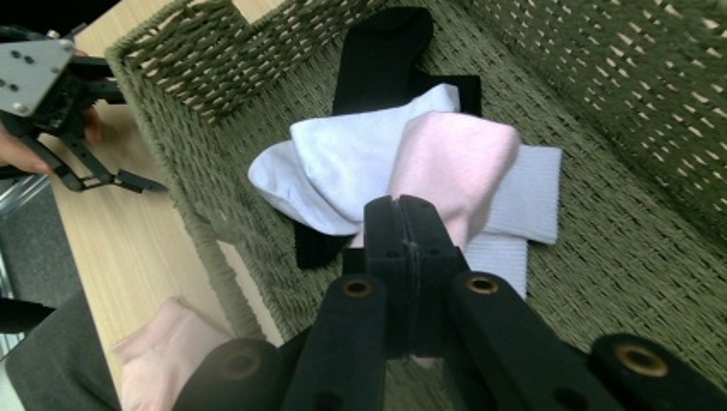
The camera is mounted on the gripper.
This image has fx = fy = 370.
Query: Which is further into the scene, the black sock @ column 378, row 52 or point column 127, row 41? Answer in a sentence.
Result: I'd go with the black sock @ column 378, row 52.
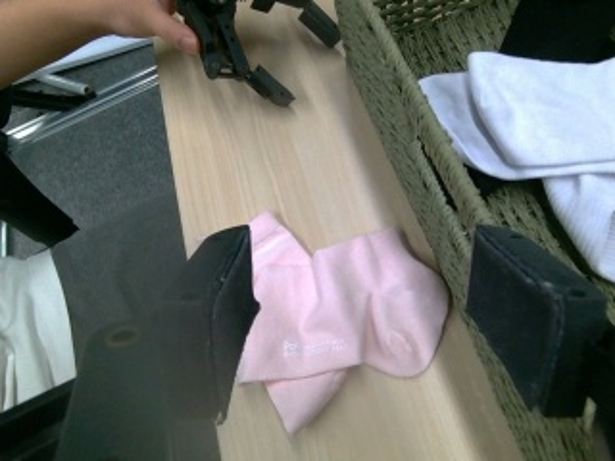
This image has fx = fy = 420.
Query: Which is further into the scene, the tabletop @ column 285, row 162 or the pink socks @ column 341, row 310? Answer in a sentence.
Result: I'd go with the tabletop.
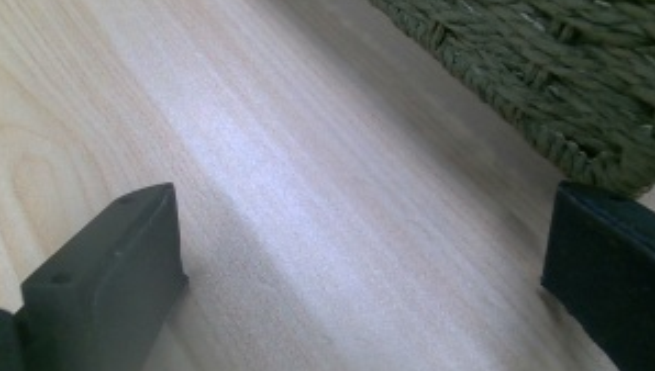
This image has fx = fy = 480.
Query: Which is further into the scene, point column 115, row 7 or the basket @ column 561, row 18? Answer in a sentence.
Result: I'd go with point column 115, row 7.
